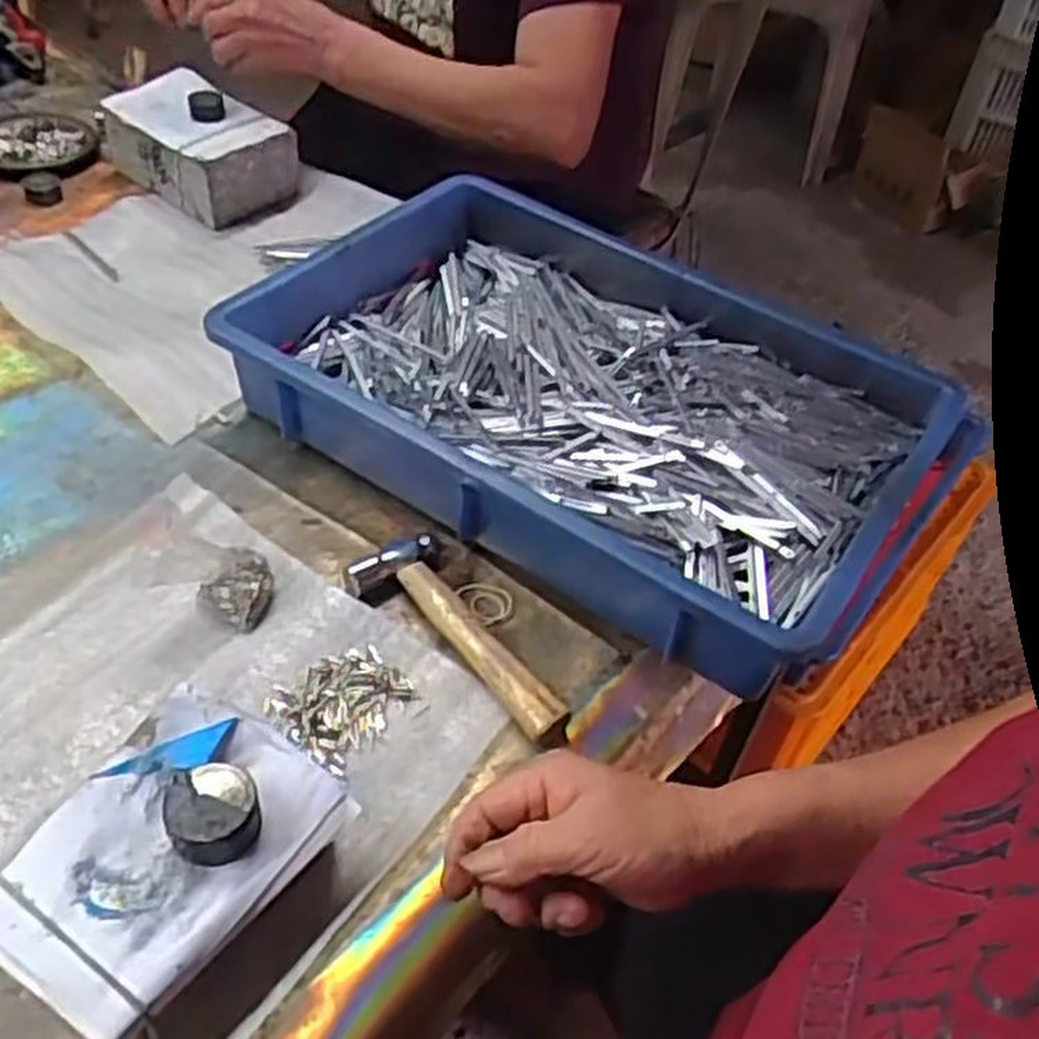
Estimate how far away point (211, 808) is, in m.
0.41
